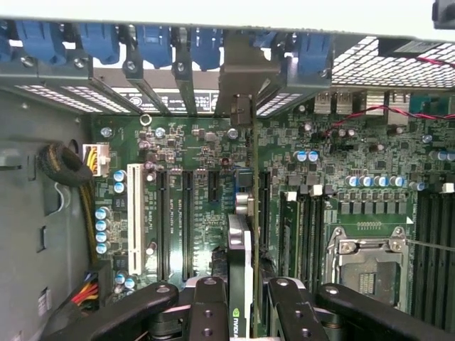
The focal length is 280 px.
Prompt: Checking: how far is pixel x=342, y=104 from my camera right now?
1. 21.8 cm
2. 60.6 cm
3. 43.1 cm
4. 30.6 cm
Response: 1.

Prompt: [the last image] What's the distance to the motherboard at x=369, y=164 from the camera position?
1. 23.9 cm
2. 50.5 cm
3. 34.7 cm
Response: 1.

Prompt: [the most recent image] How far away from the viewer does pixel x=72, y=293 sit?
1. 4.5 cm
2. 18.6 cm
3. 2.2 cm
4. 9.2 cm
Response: 2.

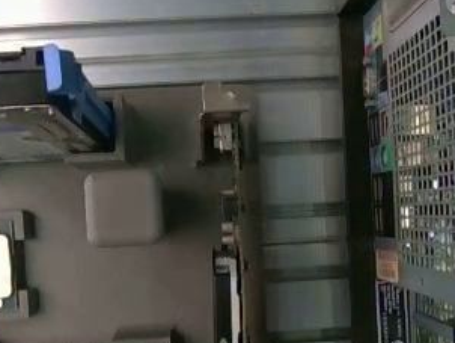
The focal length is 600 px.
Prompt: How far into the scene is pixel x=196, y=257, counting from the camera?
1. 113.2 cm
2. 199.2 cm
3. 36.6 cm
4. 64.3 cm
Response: 3.

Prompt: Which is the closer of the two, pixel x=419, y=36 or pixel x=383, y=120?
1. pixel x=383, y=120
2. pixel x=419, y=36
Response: 2.

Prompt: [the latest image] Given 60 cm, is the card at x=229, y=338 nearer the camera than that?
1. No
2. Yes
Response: 2.

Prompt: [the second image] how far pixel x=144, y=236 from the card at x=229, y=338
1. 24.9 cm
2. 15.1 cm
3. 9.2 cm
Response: 3.

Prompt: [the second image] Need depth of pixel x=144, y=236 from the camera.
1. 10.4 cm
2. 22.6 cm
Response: 2.

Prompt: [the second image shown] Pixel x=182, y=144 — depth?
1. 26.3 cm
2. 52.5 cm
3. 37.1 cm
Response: 3.

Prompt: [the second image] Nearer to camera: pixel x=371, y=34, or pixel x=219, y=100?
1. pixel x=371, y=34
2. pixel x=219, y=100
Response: 2.

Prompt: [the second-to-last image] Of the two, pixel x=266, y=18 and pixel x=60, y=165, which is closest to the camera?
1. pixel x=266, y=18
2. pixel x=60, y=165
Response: 1.

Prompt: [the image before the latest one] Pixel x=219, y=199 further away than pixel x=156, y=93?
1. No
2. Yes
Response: 2.

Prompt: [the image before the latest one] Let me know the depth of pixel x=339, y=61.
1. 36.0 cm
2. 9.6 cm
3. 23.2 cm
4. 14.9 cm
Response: 4.

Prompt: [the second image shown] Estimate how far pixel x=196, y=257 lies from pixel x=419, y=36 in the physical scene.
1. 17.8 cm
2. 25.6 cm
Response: 1.

